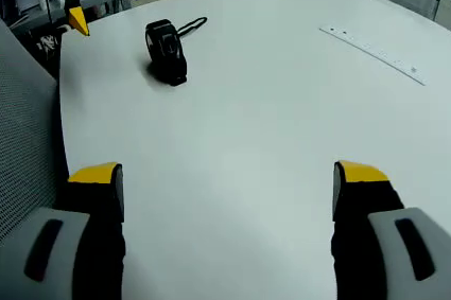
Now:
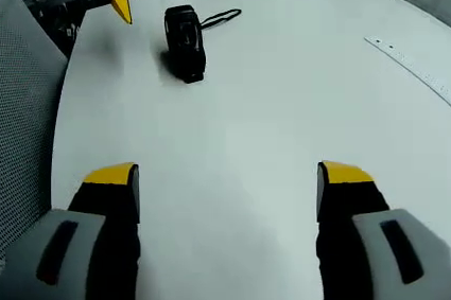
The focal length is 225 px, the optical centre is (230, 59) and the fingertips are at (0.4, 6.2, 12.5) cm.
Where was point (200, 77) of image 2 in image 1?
[183, 81]
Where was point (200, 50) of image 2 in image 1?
[180, 57]
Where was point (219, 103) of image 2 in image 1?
[202, 105]
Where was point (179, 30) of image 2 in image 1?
[162, 41]
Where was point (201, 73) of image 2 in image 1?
[184, 78]
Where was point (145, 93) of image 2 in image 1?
[135, 102]
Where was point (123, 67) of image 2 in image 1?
[112, 81]
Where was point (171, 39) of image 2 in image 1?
[155, 51]
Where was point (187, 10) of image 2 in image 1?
[165, 23]
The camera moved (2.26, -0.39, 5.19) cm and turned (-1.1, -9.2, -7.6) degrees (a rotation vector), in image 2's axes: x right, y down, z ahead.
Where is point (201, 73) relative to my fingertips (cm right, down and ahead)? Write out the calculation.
Same point in image 1: (184, 78)
Lens distortion: small
Without the rotation = (184, 78) rotated by (1.1, 9.2, 7.6) degrees = (219, 70)
Shift in x = 219 - 201 = 18 px
Pixels from centre = 219 - 230 = -11 px
Depth = (focal length · move right - pixels from centre · move ahead) / shift = (225 · 2.26 - (-11) · 5.19) / 18 = (508.5 - (-57.09)) / 18 = 565.59 / 18 = 31.4 cm
Right of the camera = (x - centre x) · depth / focal length = (201 - 230) · 31.4 / 225 = -4.0 cm
Down from the camera = (y - centre y) · depth / focal length = (73 - 59) · 31.4 / 225 = 2.0 cm
From the fingertips = (right, down, depth) - fingertips = (-4.0, 2.0, 31.4) - (0.4, 6.2, 12.5) = (-4.4, -4.2, 18.9) cm
Between the fingers? no
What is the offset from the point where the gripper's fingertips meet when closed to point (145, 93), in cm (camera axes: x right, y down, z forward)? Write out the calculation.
Same point in image 1: (135, 102)
Lens distortion: too large to triangulate
Depth ≈ 28.2 cm
Right of the camera ≈ -11.2 cm
Down from the camera ≈ 4.5 cm
From the fingertips = (right, down, depth) - fingertips = (-11.2, 4.5, 28.2) - (0.4, 6.2, 12.5) = (-11.6, -1.7, 15.7) cm
Between the fingers? no
